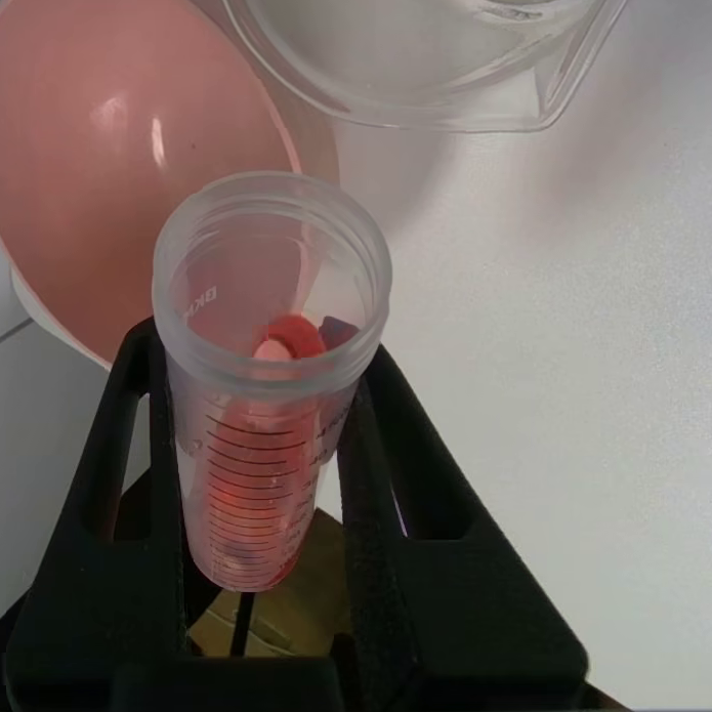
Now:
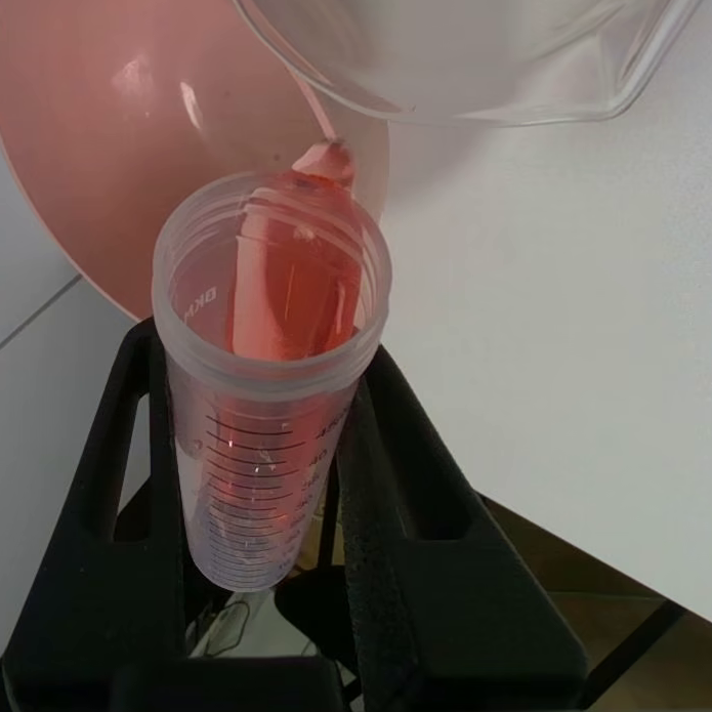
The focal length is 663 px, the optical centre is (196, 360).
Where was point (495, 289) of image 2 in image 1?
[429, 347]
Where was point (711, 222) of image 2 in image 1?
[617, 289]
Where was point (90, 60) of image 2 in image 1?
[70, 100]
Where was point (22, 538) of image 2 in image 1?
out of view
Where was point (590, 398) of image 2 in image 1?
[512, 458]
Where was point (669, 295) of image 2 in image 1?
[582, 357]
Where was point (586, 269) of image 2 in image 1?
[511, 330]
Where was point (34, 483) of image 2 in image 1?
out of view
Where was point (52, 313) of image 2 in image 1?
out of view
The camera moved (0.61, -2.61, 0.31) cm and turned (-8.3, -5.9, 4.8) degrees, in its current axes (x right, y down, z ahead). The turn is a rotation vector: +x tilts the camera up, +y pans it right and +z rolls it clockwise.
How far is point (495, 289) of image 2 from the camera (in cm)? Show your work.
In image 1: (429, 347)
Lens distortion: small
Corrected for the turn = (429, 347) rotated by (8.3, 5.9, -4.8) degrees = (507, 224)
Disparity in y = 224 − 289 = -65 px
Pixels from centre = 224 − 360 = -136 px
Depth = (focal length × move down − pixels from centre × move ahead) ÷ disparity = (663 × (-2.61) − (-136) × 0.31) ÷ (-65) = (-1730.43 − (-42.16)) ÷ (-65) = -1688.27 ÷ (-65) = 26.0 cm
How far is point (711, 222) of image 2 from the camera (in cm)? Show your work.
In image 1: (617, 289)
Lens distortion: too large to triangulate
Depth ≈ 19.6 cm
